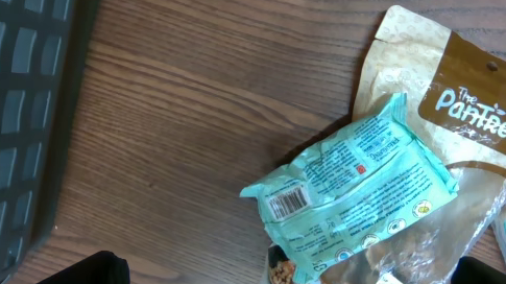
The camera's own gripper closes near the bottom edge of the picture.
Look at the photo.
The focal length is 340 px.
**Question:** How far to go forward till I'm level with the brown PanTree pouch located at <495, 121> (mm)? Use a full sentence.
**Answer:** The remaining forward travel before the fingers are even with the brown PanTree pouch located at <495, 121> is 122 mm.

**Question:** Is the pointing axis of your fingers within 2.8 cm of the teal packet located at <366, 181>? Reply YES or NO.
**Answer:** NO

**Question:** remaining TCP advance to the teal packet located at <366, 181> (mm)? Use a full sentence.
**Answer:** The teal packet located at <366, 181> lies ahead of the gripper tips, along the gripper axis, by 114 mm.

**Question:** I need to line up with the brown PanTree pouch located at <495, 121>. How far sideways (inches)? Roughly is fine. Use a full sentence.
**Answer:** Compared with the fingertips, the brown PanTree pouch located at <495, 121> sits off to the side by 5 in right.

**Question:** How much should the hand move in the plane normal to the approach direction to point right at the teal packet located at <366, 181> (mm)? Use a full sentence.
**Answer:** To line the gripper up with the teal packet located at <366, 181> in its own frame, it should move 51 mm right and 38 mm down.

